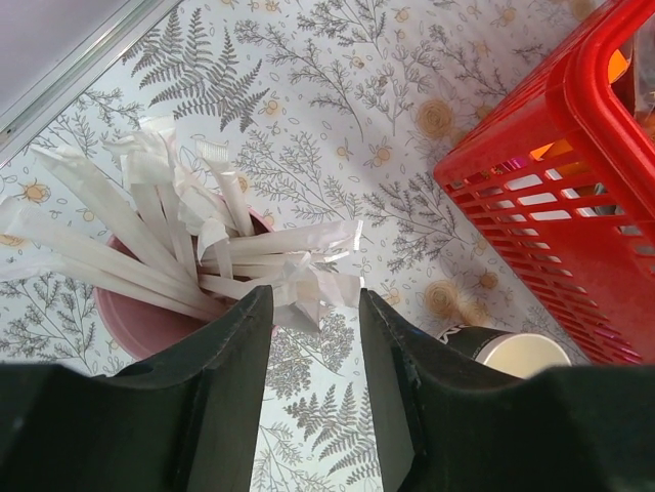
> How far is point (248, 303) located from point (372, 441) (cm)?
Roughly 33.8 cm.
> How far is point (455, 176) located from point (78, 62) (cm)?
Roughly 36.0 cm.
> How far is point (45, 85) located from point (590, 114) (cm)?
Roughly 43.0 cm.
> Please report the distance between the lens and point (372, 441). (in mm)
Roughly 401 mm.
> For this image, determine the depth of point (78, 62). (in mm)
Roughly 366 mm.
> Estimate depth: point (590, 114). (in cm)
Roughly 16.6 cm.
